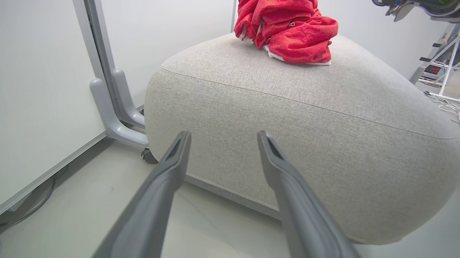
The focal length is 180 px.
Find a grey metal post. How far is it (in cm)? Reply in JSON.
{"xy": [107, 89], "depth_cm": 51.1}
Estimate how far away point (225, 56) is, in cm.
32.9
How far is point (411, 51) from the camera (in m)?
1.033
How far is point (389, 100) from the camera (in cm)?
24.4
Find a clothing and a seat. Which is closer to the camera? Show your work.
Clothing: pixel (288, 32), depth ≈ 29.1 cm
Seat: pixel (288, 125), depth ≈ 25.2 cm
Compare the depths: 25.2 < 29.1
Closer: seat
